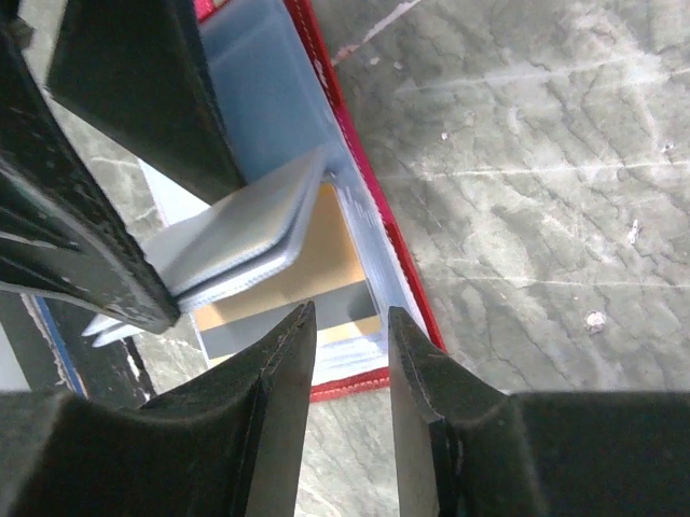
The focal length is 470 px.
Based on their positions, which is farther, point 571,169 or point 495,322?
point 495,322

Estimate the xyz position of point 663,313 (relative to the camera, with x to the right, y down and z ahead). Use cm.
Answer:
(9.3, 1.6, 13.1)

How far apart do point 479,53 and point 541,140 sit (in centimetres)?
3.3

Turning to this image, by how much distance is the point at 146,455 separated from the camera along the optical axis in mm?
45

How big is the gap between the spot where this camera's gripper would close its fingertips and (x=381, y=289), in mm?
24

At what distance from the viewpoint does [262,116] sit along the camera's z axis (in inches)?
6.65

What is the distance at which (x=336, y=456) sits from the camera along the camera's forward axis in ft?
0.673

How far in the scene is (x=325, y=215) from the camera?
0.171 meters

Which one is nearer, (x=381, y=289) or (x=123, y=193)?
(x=381, y=289)

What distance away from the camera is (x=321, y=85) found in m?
0.160

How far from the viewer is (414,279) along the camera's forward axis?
0.168 meters

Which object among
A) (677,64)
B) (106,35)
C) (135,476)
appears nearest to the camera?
(135,476)

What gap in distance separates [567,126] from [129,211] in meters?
0.207

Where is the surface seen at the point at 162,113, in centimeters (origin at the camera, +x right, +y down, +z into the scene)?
(-6.1, -4.8, 15.8)

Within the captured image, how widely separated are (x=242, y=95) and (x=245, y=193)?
36 mm

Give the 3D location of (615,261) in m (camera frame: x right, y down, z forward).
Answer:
(0.080, 0.001, 0.134)

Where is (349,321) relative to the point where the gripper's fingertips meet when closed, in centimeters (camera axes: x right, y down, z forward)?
(0.0, 0.6, 3.1)

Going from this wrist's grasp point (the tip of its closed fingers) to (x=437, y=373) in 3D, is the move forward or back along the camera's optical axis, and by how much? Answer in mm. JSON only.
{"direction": "back", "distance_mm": 62}

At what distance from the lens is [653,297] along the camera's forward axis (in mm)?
131

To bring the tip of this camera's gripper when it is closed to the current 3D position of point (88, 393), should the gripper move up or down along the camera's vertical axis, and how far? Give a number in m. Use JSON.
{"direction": "down", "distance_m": 0.066}

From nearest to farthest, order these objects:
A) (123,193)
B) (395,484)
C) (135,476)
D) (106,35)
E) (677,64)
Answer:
(135,476) < (677,64) < (106,35) < (395,484) < (123,193)

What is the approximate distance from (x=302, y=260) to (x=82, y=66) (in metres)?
0.096

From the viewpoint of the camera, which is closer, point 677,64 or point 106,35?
point 677,64

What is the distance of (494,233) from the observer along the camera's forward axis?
15.1 centimetres

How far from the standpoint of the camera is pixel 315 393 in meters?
0.200

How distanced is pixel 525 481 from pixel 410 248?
0.456ft

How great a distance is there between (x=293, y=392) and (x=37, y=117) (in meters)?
0.078
